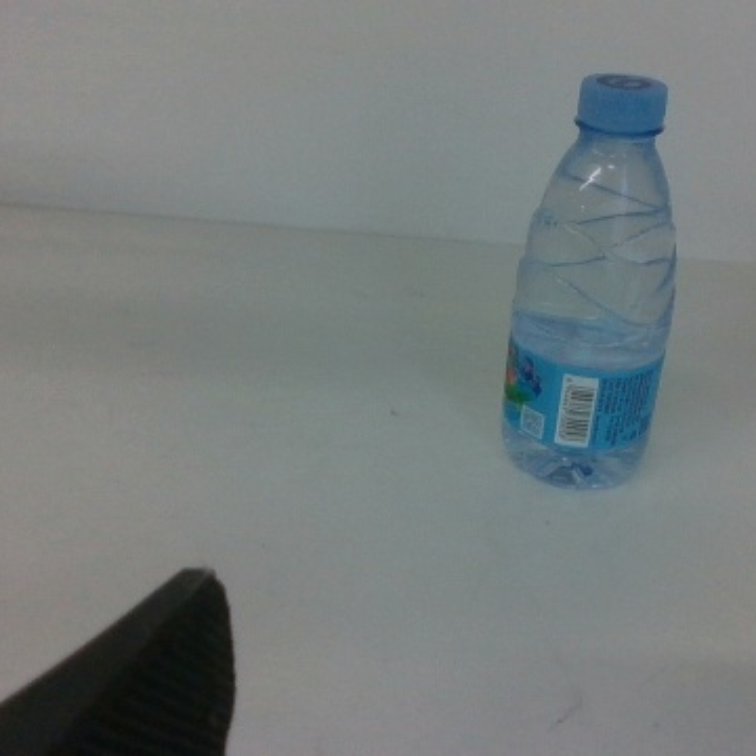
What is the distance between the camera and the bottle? Roughly 37.6 centimeters.
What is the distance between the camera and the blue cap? Roughly 34.8 centimeters.
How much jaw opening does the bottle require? Roughly 6.2 centimeters.
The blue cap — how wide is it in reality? Roughly 3.1 centimeters.
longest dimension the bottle Roughly 17.0 centimeters.
